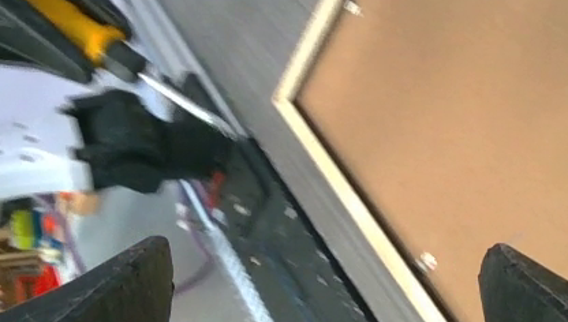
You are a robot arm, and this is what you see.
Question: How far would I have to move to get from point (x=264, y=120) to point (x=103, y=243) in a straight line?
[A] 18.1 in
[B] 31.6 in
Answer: [A]

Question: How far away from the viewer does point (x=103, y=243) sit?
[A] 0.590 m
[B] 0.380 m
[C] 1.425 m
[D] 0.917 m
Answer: [D]

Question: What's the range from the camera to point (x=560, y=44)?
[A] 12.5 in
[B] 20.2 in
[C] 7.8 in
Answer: [A]

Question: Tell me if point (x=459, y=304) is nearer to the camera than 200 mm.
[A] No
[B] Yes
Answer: [A]

